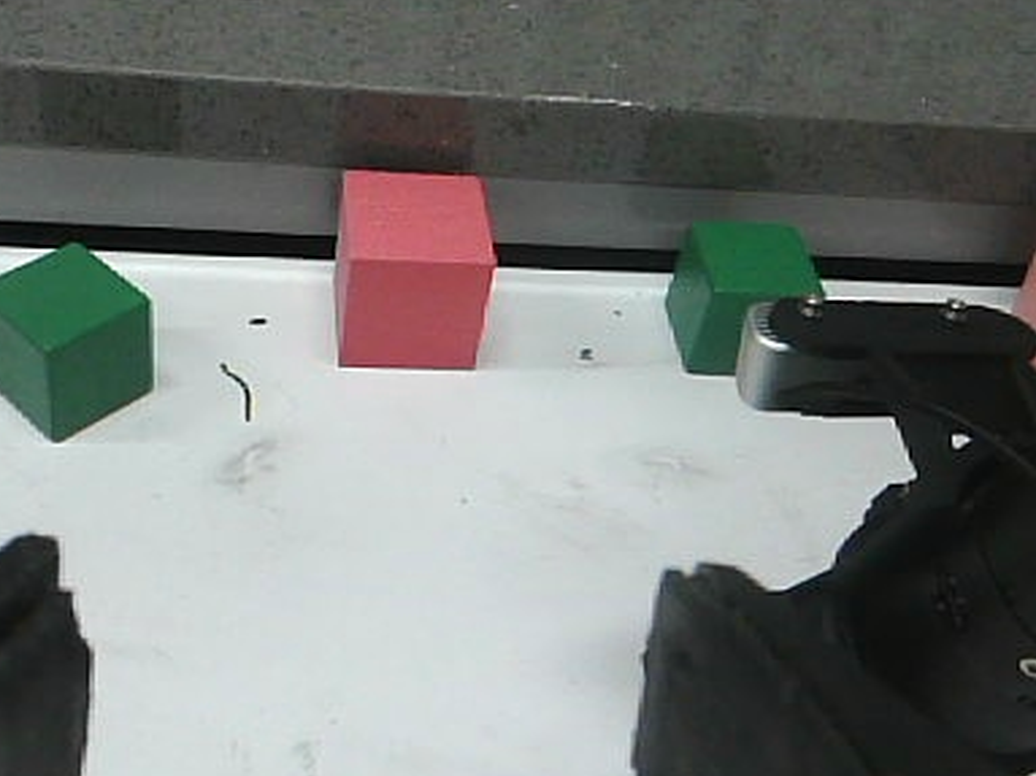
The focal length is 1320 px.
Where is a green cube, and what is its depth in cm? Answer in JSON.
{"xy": [68, 352], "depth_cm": 49.2}
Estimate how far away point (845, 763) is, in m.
0.09
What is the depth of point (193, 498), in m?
0.50
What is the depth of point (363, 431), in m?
0.54
